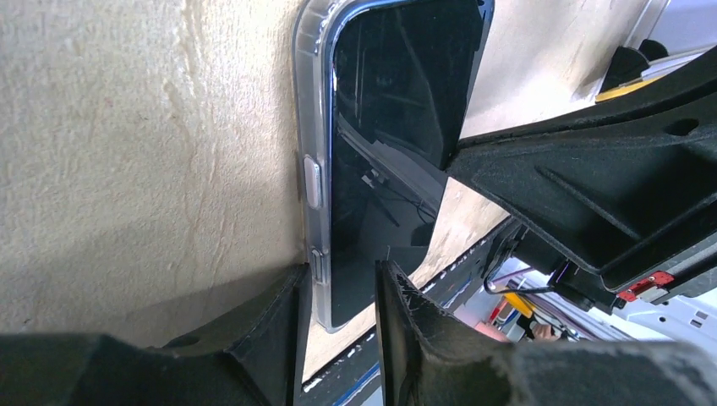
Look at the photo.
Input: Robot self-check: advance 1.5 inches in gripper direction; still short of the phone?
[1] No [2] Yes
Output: [1] No
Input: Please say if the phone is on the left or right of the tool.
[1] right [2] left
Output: [1] right
